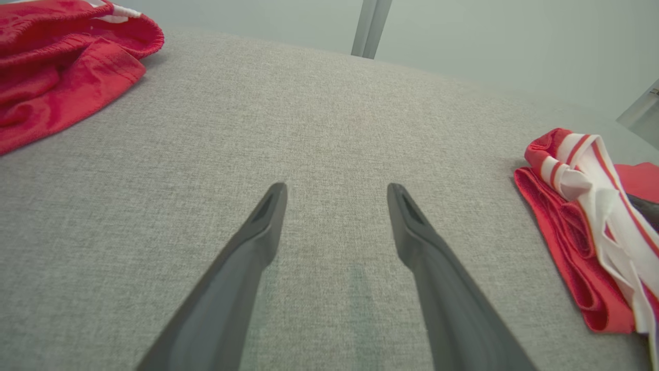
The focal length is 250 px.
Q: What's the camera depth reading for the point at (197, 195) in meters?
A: 0.145 m
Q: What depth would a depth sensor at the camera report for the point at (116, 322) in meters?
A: 0.102 m
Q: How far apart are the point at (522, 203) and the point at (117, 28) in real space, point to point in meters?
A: 0.366 m
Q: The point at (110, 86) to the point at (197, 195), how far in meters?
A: 0.118 m
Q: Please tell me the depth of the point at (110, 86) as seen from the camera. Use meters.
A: 0.178 m
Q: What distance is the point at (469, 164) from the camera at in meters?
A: 0.214 m
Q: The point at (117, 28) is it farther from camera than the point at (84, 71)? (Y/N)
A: Y
